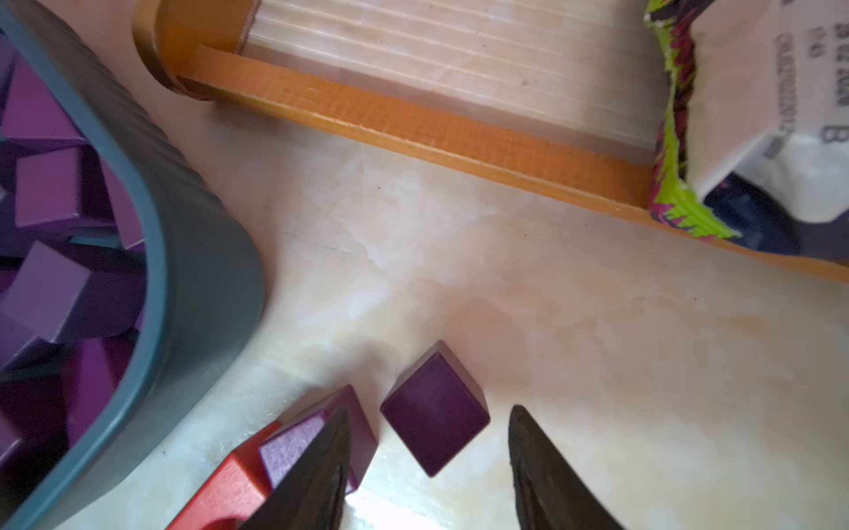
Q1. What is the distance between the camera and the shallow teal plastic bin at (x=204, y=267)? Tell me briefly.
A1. 9.6 cm, roughly.

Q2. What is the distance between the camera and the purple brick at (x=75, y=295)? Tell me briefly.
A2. 11.7 cm, roughly.

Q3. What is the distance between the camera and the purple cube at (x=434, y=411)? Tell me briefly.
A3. 10.5 cm, roughly.

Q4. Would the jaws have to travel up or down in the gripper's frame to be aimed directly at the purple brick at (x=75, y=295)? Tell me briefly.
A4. Shift up.

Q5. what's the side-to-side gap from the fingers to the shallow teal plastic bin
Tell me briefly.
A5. Looks like 7.2 cm to the left.

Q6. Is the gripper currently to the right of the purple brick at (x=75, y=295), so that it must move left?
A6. Yes.

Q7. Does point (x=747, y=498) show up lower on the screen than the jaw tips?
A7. Yes.

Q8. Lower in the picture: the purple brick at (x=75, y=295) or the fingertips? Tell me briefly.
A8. In the picture, the fingertips appear lower than the purple brick at (x=75, y=295).

